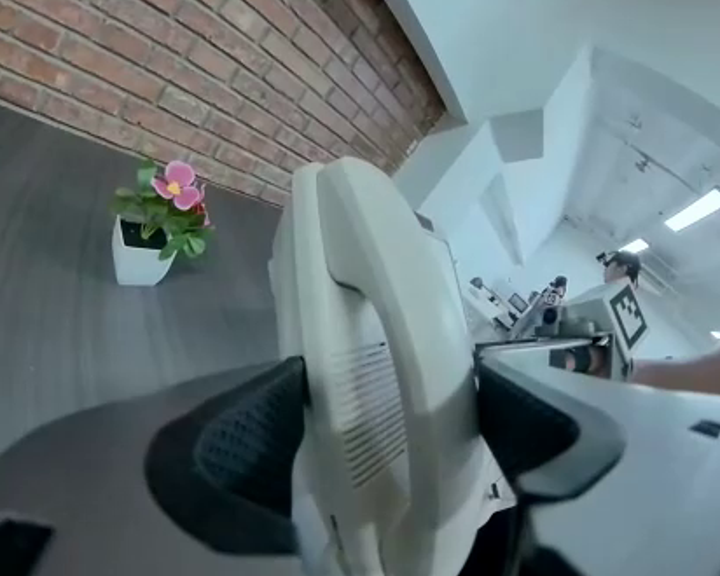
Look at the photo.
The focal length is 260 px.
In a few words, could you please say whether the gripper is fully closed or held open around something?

Held open around something

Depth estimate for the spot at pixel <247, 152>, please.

62.3 centimetres

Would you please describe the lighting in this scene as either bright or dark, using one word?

Bright

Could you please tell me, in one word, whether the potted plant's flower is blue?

No

